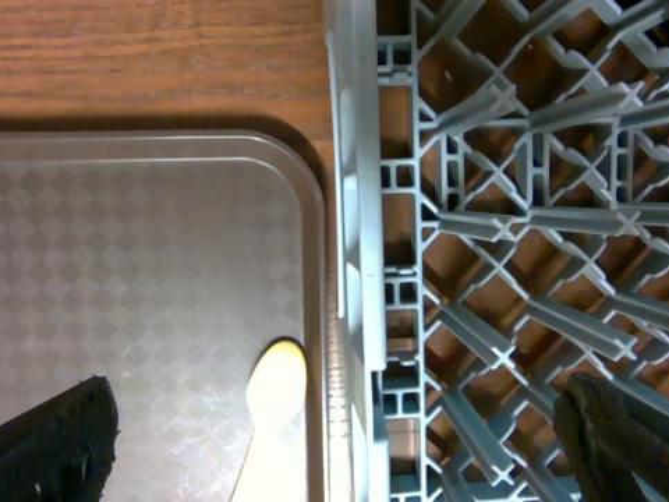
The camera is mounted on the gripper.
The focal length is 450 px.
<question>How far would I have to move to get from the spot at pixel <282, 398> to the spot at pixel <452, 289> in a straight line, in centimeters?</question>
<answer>approx 12.4 cm</answer>
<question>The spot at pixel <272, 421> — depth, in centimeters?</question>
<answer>The camera is 28.1 cm from the spot at pixel <272, 421>.</answer>
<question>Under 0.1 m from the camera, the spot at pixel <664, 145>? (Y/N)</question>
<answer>N.</answer>
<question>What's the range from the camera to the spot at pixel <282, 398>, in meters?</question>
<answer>About 0.278 m from the camera.</answer>
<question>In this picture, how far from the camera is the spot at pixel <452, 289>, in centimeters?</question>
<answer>About 27.9 cm from the camera.</answer>
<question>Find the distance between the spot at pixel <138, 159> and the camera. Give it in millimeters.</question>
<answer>Looks like 260 mm.</answer>
